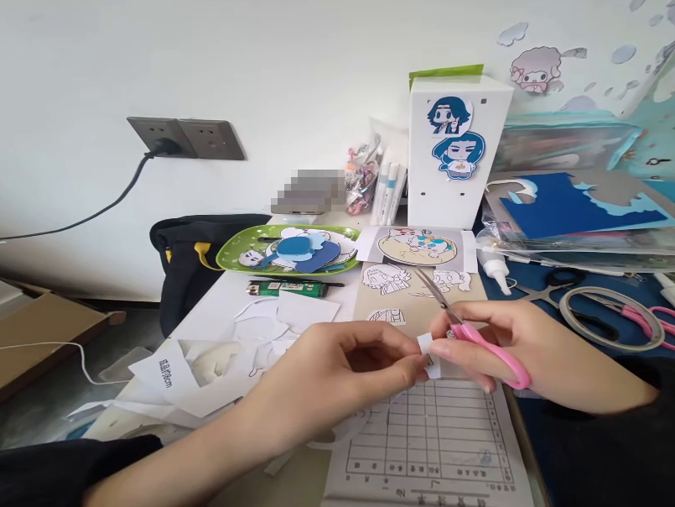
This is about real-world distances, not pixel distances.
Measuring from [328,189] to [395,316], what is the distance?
335 millimetres

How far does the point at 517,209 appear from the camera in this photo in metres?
0.28

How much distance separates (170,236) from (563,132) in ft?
2.44

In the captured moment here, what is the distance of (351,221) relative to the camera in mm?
429

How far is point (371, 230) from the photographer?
13.95 inches

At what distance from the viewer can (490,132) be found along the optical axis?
0.24 meters

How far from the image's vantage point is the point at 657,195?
0.25 meters

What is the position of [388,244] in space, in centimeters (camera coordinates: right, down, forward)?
(6.4, -1.5, 31.8)

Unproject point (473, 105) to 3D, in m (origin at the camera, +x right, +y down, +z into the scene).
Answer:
(0.126, -0.184, 0.225)

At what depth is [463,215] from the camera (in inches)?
13.34

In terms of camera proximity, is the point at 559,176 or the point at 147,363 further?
the point at 559,176

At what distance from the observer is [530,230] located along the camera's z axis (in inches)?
9.96

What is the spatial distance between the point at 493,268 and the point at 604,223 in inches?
5.40

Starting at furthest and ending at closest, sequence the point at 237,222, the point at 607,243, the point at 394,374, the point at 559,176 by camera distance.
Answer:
1. the point at 237,222
2. the point at 559,176
3. the point at 607,243
4. the point at 394,374

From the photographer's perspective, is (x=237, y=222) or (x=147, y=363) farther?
(x=237, y=222)

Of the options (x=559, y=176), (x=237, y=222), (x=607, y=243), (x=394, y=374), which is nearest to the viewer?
(x=394, y=374)

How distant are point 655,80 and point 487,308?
513mm

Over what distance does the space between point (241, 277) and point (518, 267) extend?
34.0cm

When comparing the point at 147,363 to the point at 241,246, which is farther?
the point at 241,246

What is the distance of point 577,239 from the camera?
9.48 inches

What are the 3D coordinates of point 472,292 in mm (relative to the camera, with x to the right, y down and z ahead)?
(140, 54, 255)

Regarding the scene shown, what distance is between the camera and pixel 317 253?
0.34m

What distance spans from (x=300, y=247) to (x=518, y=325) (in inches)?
10.54
